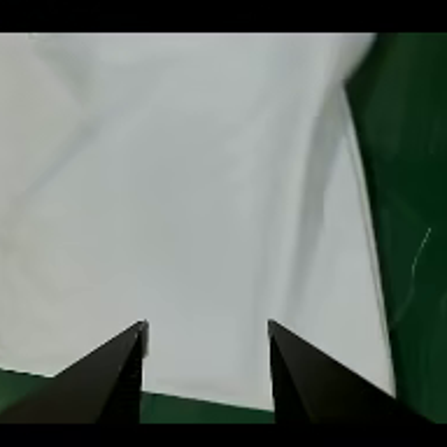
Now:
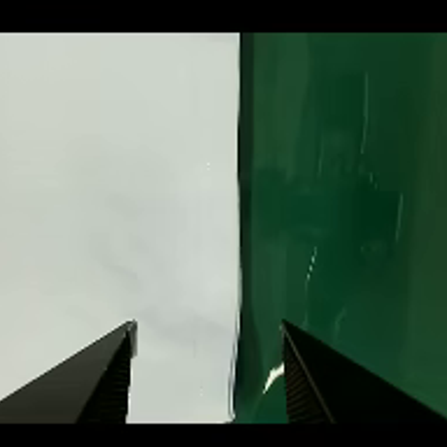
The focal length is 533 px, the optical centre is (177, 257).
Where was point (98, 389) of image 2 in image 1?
on the gripper
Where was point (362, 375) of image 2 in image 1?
on the gripper
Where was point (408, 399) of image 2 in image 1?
on the gripper
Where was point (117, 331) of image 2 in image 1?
on the gripper
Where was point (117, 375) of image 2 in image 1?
on the gripper
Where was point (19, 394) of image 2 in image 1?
on the gripper
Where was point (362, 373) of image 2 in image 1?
on the gripper
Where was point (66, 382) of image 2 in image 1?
on the gripper
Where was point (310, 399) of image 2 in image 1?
on the gripper
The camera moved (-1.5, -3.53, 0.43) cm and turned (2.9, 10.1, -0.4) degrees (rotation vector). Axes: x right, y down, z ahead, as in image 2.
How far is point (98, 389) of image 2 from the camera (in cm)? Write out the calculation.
In image 1: it moves with the camera, so can't triangulate
Depth ≈ 12.8 cm
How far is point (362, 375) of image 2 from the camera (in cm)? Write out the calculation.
In image 1: it moves with the camera, so can't triangulate
Depth ≈ 12.9 cm
